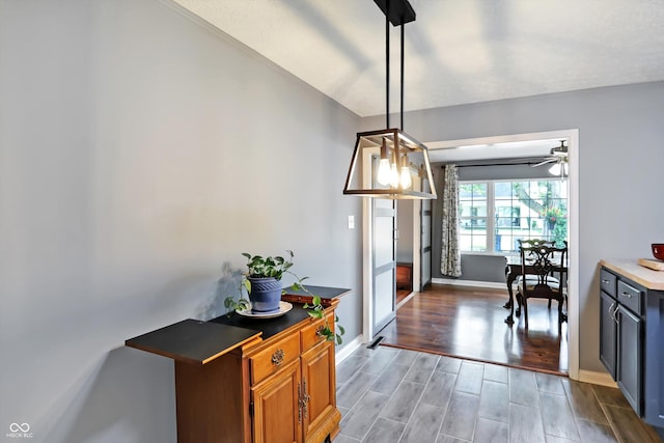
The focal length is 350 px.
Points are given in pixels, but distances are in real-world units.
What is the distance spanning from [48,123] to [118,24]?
53 cm

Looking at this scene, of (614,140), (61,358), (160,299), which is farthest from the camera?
(614,140)

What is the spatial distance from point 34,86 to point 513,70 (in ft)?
8.82

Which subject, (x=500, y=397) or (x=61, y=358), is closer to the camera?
(x=61, y=358)

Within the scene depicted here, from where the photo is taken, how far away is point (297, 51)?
7.08 ft

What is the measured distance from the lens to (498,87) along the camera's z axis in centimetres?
277

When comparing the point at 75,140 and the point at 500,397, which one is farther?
the point at 500,397

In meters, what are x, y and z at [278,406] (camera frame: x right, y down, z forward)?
(-0.25, 0.85, 1.60)

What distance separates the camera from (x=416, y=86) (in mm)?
2758

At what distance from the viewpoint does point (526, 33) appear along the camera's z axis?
6.41ft

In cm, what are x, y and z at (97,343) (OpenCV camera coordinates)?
(-91, 47, 134)

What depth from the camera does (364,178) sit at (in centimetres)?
359

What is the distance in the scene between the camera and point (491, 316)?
4551mm

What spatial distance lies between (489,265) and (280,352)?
18.6 ft

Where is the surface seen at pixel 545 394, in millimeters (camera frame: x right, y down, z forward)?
(1586, 1289, 2574)

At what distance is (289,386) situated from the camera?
1.69m

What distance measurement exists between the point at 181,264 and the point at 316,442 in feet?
3.98

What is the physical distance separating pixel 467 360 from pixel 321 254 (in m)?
1.70

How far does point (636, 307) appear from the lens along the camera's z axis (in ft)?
6.77

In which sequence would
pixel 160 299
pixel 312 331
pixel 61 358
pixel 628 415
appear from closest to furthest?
pixel 61 358 < pixel 160 299 < pixel 312 331 < pixel 628 415

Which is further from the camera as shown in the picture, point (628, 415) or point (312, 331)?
point (628, 415)

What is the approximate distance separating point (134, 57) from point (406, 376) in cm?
283

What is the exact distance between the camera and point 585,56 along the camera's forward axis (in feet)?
7.31
